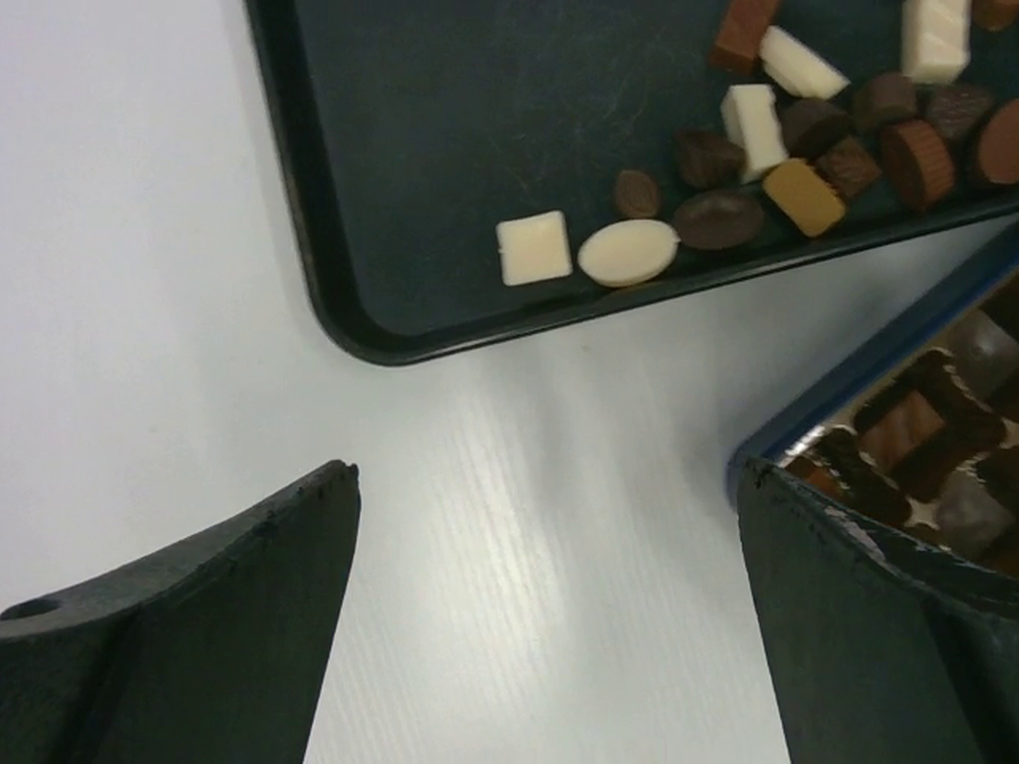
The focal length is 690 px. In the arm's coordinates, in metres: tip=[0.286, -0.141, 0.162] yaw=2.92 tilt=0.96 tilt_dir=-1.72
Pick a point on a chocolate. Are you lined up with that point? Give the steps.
Chocolate: pixel (720, 218)
Going straight down, the gripper lands at: (587, 452)
Offset right in the image: about 0.058 m
Offset up in the image: about 0.095 m
Image right, in the arm's axes = (cos(yaw), sin(yaw)) = (cos(2.92), sin(2.92)) = (-0.976, 0.220)
Image up, in the arm's axes = (-sin(yaw), cos(yaw)) = (-0.220, -0.976)
Move = offset right * image right + offset up * image up = 0.058 * (-0.976, 0.220) + 0.095 * (-0.220, -0.976) = (-0.078, -0.080) m
Target = tip + move = (0.286, -0.141) + (-0.078, -0.080) = (0.208, -0.221) m
Length of the move = sqrt((-0.078)^2 + (-0.080)^2) = 0.112 m
Lined up (within 0.02 m)? 0.112 >= 0.02, so no
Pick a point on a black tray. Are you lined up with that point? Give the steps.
Black tray: pixel (467, 112)
Going straight down, the gripper lands at: (587, 452)
Offset right in the image: about -0.051 m
Offset up in the image: about 0.153 m
Image right, in the arm's axes = (cos(yaw), sin(yaw)) = (cos(2.92), sin(2.92)) = (-0.976, 0.220)
Image up, in the arm's axes = (-sin(yaw), cos(yaw)) = (-0.220, -0.976)
Move = offset right * image right + offset up * image up = -0.051 * (-0.976, 0.220) + 0.153 * (-0.220, -0.976) = (0.016, -0.161) m
Target = tip + move = (0.286, -0.141) + (0.016, -0.161) = (0.302, -0.302) m
Length of the move = sqrt(0.016^2 + (-0.161)^2) = 0.162 m
Lined up (within 0.02 m)? 0.162 >= 0.02, so no
